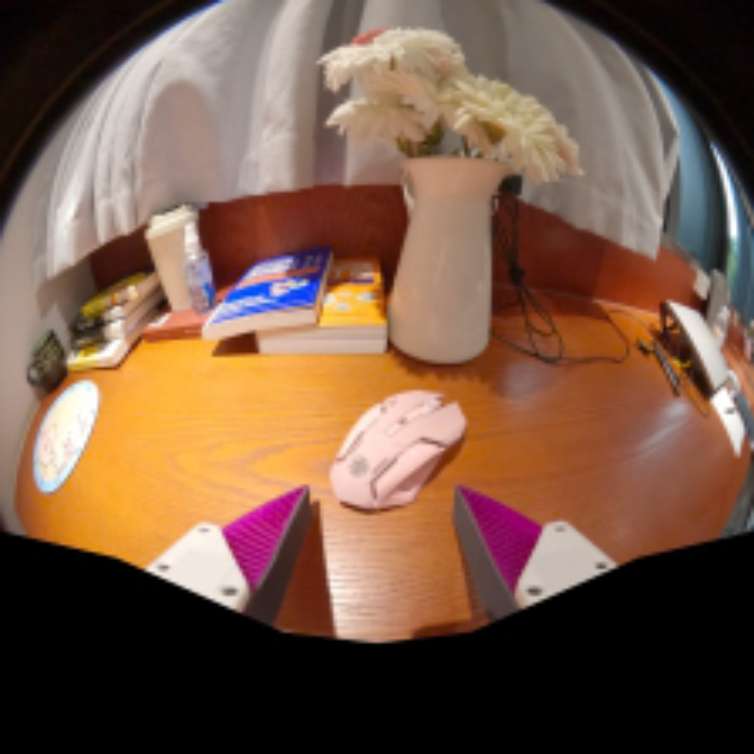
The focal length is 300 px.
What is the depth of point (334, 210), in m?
0.411
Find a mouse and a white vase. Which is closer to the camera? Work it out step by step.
Mouse: at (395, 442), depth ≈ 19.9 cm
White vase: at (442, 301), depth ≈ 28.0 cm
Comparison: 19.9 < 28.0
Answer: mouse
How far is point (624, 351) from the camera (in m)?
0.362
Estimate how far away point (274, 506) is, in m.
0.125
